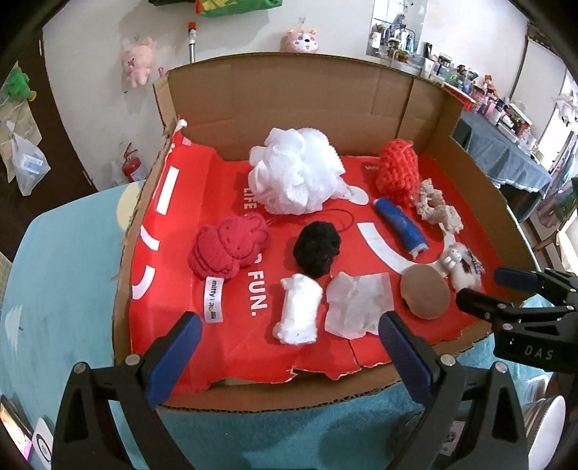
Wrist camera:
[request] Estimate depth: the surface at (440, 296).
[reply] about 0.167 meters
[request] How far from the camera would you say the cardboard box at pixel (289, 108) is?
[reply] about 0.215 meters
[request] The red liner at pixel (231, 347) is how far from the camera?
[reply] about 0.149 meters
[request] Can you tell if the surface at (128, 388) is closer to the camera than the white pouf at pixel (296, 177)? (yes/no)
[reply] yes
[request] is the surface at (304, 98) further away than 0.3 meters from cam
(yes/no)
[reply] no
